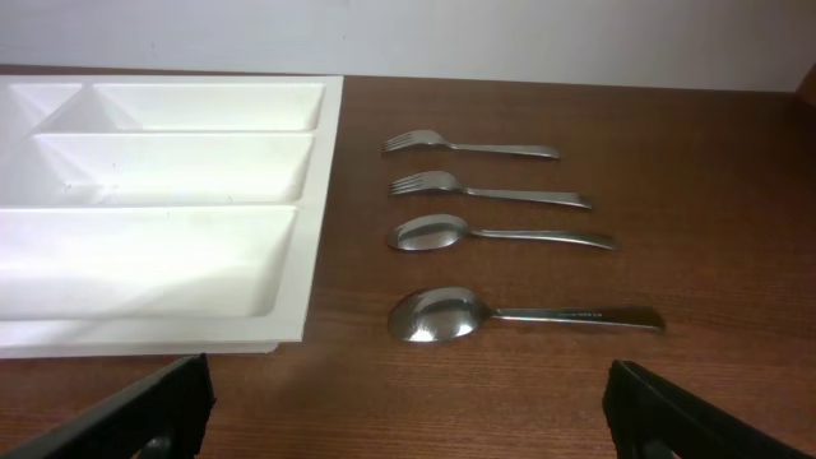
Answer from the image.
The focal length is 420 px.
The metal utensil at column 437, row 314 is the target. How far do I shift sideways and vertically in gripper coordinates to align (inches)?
Right: 0.8 inches, down: 3.7 inches.
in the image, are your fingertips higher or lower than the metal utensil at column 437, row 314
Lower.
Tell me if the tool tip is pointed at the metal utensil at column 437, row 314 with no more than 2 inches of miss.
No
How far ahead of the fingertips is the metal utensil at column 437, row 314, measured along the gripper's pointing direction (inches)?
Roughly 6.1 inches.
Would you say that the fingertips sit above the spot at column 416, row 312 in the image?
No.
